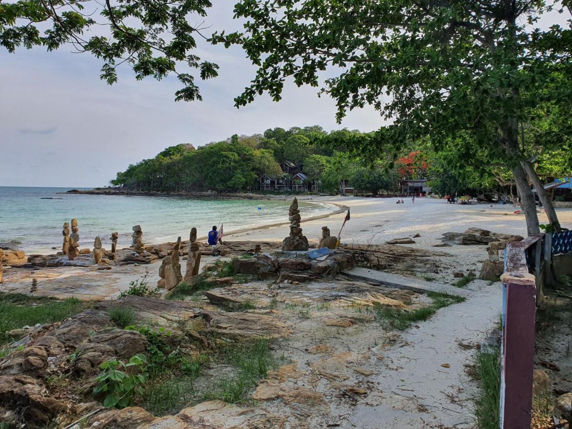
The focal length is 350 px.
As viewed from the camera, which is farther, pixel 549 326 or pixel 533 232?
pixel 533 232

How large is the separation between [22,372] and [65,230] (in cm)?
1461

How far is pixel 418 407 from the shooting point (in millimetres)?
3037

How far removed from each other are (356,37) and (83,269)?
12437 mm

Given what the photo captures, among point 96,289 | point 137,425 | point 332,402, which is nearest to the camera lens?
point 137,425

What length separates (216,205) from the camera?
61438mm

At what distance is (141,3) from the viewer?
8.09 meters

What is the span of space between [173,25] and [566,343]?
31.5 ft

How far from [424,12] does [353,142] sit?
3341 mm

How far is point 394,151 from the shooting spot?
22.7 ft

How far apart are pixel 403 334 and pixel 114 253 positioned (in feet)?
47.0

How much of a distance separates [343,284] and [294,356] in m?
3.75

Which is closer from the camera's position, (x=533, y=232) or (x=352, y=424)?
(x=352, y=424)

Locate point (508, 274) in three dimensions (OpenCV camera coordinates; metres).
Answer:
(1.41, 0.38, 2.19)

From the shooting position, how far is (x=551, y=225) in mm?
7848

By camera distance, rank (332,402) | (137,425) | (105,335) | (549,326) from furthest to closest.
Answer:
(549,326), (105,335), (332,402), (137,425)

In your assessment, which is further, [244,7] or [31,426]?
[244,7]

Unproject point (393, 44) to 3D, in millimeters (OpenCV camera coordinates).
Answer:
(2608, -4134, 8383)

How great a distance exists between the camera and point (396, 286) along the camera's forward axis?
7.59m

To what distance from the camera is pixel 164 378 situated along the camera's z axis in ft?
11.3

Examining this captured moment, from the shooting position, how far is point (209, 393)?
314 cm

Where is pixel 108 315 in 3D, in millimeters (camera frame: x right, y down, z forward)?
(-2268, 1294, 4414)

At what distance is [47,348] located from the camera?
11.1ft
